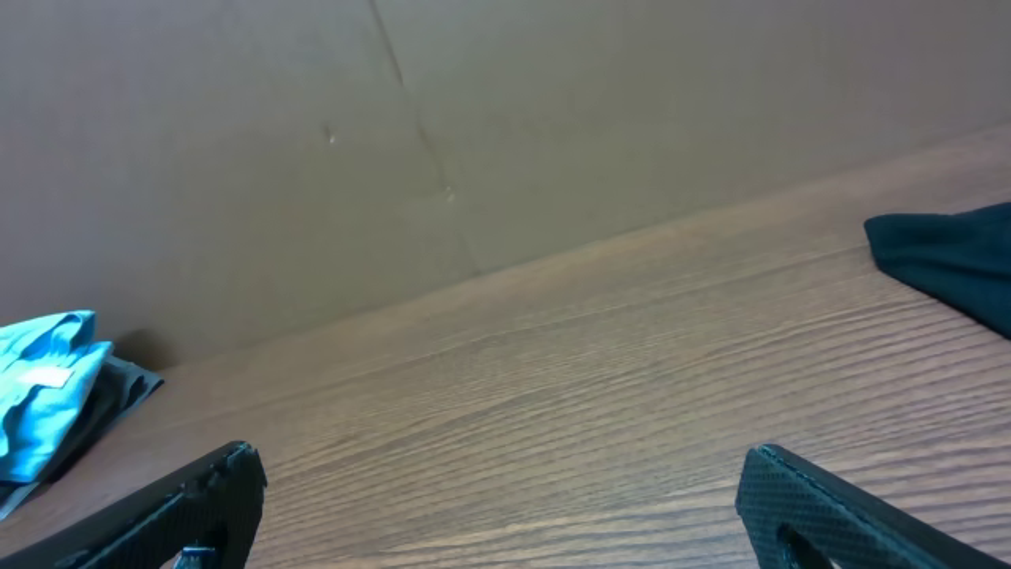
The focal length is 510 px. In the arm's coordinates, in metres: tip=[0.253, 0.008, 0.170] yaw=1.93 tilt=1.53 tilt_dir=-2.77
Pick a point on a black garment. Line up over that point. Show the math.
Black garment: at (939, 252)
Spot straight below the gripper: below the image
Error right in the image ≈ 0.274 m
Error up in the image ≈ 0.269 m
Image right, in the arm's axes = (cos(yaw), sin(yaw)) = (cos(1.93), sin(1.93)) = (-0.352, 0.936)
Image up, in the arm's axes = (-sin(yaw), cos(yaw)) = (-0.936, -0.352)
Move = error right × image right + error up × image up = 0.274 × (-0.352, 0.936) + 0.269 × (-0.936, -0.352) = (-0.348, 0.162) m
Goal = tip + move = (0.253, 0.008) + (-0.348, 0.162) = (-0.095, 0.170) m
Distance to move = √((-0.348)² + 0.162²) = 0.384 m
Already lined up (within 0.02 m)? 0.384 ≥ 0.02, so no
